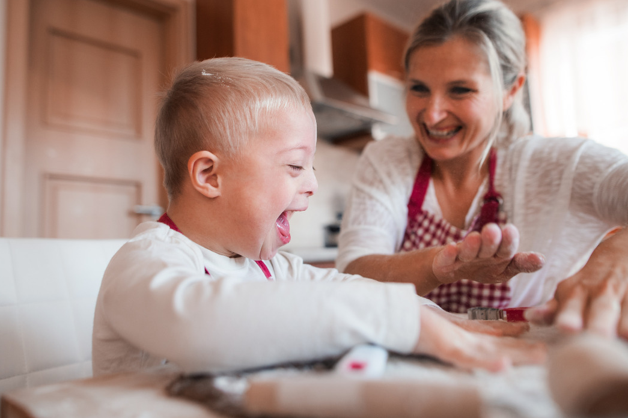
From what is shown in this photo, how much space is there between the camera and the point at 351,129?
335 cm

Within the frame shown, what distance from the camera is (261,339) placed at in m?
0.38

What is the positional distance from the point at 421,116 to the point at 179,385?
39.7 inches

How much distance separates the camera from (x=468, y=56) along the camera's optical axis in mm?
1118

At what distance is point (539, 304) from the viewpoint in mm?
1046

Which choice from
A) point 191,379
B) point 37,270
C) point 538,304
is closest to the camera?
point 191,379

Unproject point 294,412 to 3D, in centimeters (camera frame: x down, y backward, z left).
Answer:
(13, -27, 1)

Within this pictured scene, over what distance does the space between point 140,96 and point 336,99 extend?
3.97 feet

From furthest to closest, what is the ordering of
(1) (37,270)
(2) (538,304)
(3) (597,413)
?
(2) (538,304) → (1) (37,270) → (3) (597,413)

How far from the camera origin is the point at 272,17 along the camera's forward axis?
2.75 m

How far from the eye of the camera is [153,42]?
109 inches

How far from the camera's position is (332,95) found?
283 centimetres

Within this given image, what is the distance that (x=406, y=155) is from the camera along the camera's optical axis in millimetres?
1276

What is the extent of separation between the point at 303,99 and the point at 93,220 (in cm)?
200

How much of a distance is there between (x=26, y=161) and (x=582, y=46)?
13.5 feet

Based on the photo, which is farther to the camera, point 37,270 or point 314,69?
point 314,69

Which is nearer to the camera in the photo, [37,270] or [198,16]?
[37,270]

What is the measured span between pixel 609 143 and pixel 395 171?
3.05 m

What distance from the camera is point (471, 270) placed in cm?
80

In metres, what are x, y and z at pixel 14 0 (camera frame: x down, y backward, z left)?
(-0.99, -2.07, 1.43)

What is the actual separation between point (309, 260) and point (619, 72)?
294 cm

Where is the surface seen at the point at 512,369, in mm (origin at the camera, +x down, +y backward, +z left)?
(134, -365, -165)
